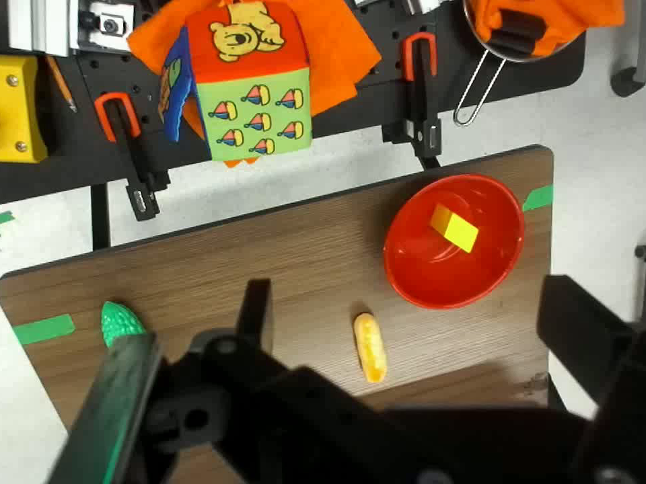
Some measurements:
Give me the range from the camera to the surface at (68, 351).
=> The distance from the camera to the surface at (68, 351) comes out to 55.0 centimetres.
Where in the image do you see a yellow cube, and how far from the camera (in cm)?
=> (454, 229), 55.8 centimetres
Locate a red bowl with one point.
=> (451, 279)
